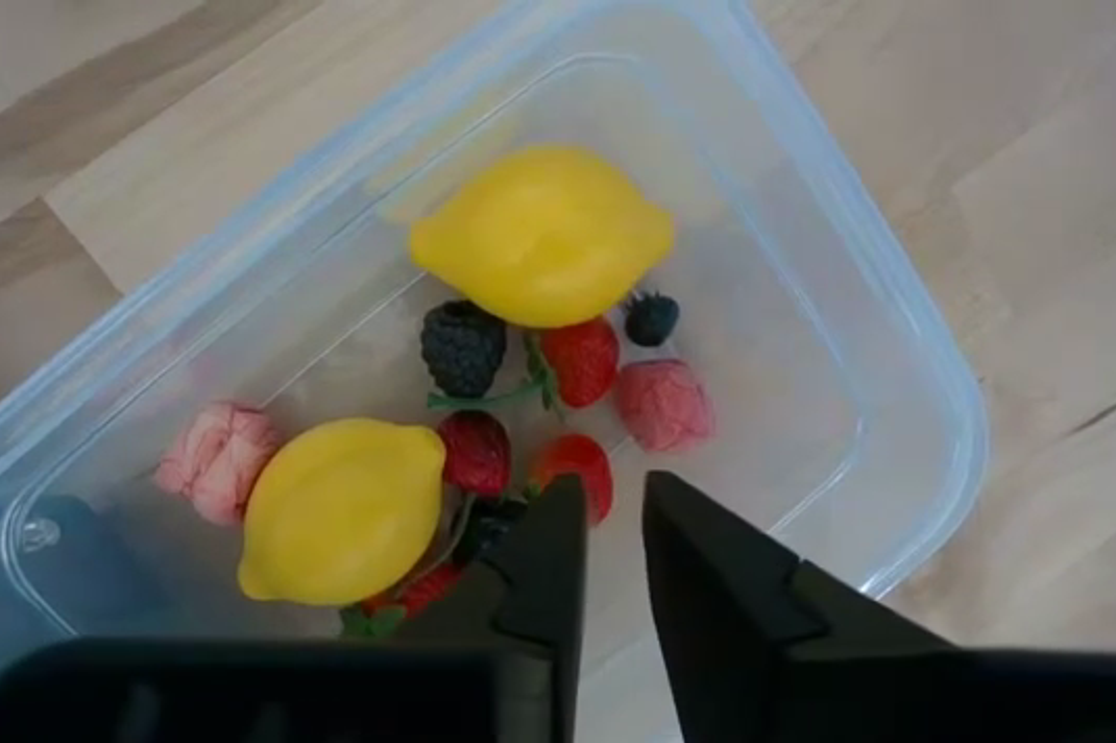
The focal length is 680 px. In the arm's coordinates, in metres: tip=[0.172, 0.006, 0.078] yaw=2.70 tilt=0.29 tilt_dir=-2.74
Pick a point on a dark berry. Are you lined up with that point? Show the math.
Dark berry: at (466, 337)
Going straight down, the gripper lands at: (512, 409)
Gap right in the picture: about -0.015 m
Gap up in the picture: about 0.022 m
Picture right, in the arm's axes = (cos(yaw), sin(yaw)) = (cos(2.70), sin(2.70)) = (-0.904, 0.427)
Picture up, in the arm's axes = (-sin(yaw), cos(yaw)) = (-0.427, -0.904)
Move = gap right * picture right + gap up * picture up = -0.015 * (-0.904, 0.427) + 0.022 * (-0.427, -0.904) = (0.004, -0.026) m
Target = tip + move = (0.172, 0.006) + (0.004, -0.026) = (0.176, -0.020) m
Length of the move = sqrt(0.004^2 + (-0.026)^2) = 0.026 m
Lined up (within 0.02 m)? 0.026 >= 0.02, so no
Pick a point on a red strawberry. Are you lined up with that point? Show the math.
Red strawberry: at (572, 456)
Going straight down, the gripper lands at: (512, 409)
Gap right in the picture: about 0.016 m
Gap up in the picture: about -0.012 m
Picture right, in the arm's axes = (cos(yaw), sin(yaw)) = (cos(2.70), sin(2.70)) = (-0.904, 0.427)
Picture up, in the arm's axes = (-sin(yaw), cos(yaw)) = (-0.427, -0.904)
Move = gap right * picture right + gap up * picture up = 0.016 * (-0.904, 0.427) + (-0.012) * (-0.427, -0.904) = (-0.009, 0.018) m
Target = tip + move = (0.172, 0.006) + (-0.009, 0.018) = (0.163, 0.024) m
Length of the move = sqrt((-0.009)^2 + 0.018^2) = 0.02012 m
Lined up (within 0.02 m)? 0.02012 >= 0.02, so no
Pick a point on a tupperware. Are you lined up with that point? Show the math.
Tupperware: at (633, 92)
Going straight down, the gripper lands at: (512, 409)
Gap right in the picture: about 0.036 m
Gap up in the picture: about 0.089 m
Picture right, in the arm's axes = (cos(yaw), sin(yaw)) = (cos(2.70), sin(2.70)) = (-0.904, 0.427)
Picture up, in the arm's axes = (-sin(yaw), cos(yaw)) = (-0.427, -0.904)
Move = gap right * picture right + gap up * picture up = 0.036 * (-0.904, 0.427) + 0.089 * (-0.427, -0.904) = (-0.071, -0.065) m
Target = tip + move = (0.172, 0.006) + (-0.071, -0.065) = (0.101, -0.059) m
Length of the move = sqrt((-0.071)^2 + (-0.065)^2) = 0.096 m
Lined up (within 0.02 m)? 0.096 >= 0.02, so no
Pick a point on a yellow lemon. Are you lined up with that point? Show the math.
Yellow lemon: at (345, 497)
Going straight down, the gripper lands at: (512, 409)
Gap right in the picture: about -0.045 m
Gap up in the picture: about -0.015 m
Picture right, in the arm's axes = (cos(yaw), sin(yaw)) = (cos(2.70), sin(2.70)) = (-0.904, 0.427)
Picture up, in the arm's axes = (-sin(yaw), cos(yaw)) = (-0.427, -0.904)
Move = gap right * picture right + gap up * picture up = -0.045 * (-0.904, 0.427) + (-0.015) * (-0.427, -0.904) = (0.047, -0.006) m
Target = tip + move = (0.172, 0.006) + (0.047, -0.006) = (0.219, 0.000) m
Length of the move = sqrt(0.047^2 + (-0.006)^2) = 0.047 m
Lined up (within 0.02 m)? 0.047 >= 0.02, so no
